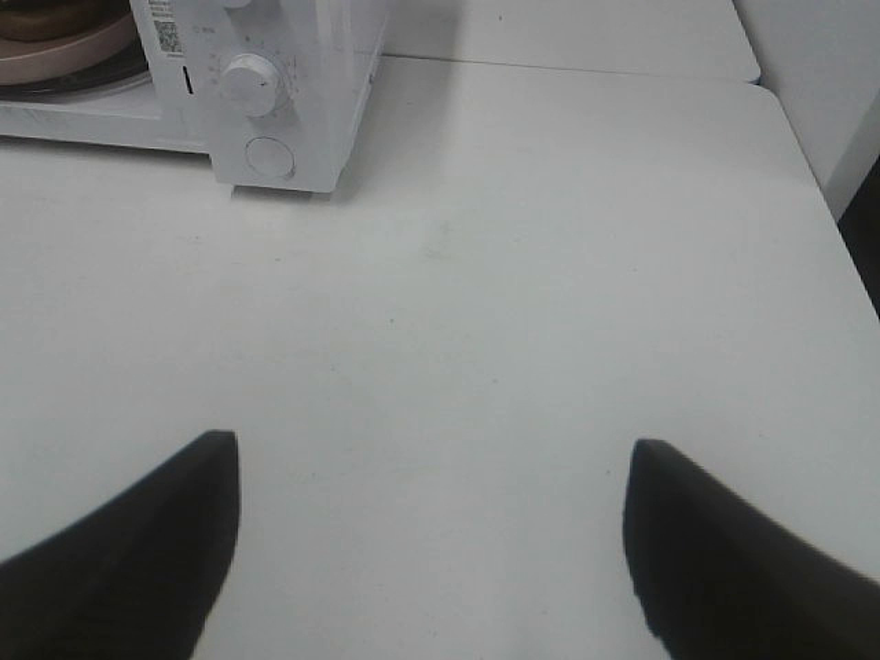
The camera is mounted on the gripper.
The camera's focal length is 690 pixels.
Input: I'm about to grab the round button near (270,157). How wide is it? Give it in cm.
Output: 3.5 cm
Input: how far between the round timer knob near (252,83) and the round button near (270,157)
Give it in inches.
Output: 2.8 in
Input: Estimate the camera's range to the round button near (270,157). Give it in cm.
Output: 50.6 cm
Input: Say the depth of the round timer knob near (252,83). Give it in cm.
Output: 44.4 cm
